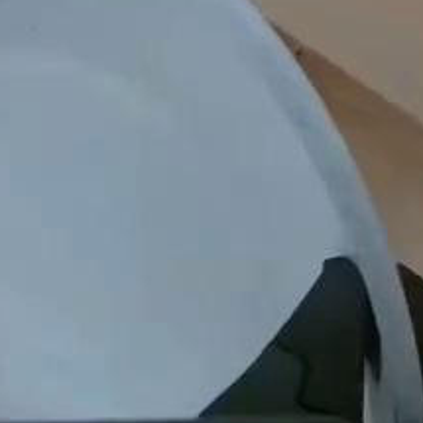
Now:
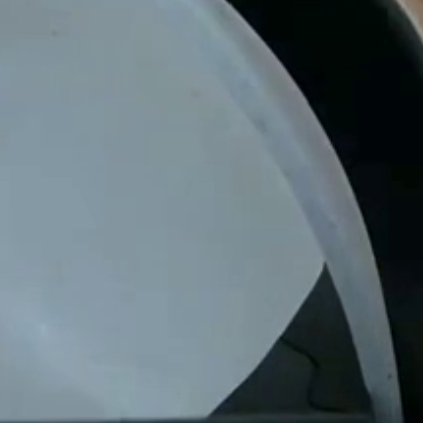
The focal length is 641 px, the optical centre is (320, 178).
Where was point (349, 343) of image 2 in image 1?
on the gripper
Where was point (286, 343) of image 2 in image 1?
on the gripper
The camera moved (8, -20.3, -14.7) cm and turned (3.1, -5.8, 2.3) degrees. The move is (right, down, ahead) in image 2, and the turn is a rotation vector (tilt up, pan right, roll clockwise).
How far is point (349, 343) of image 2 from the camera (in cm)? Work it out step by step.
Match in image 1: it moves with the camera, so can't triangulate
Depth by eye ≈ 7.5 cm
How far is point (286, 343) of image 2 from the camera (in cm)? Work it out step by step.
Match in image 1: it moves with the camera, so can't triangulate
Depth by eye ≈ 7.4 cm
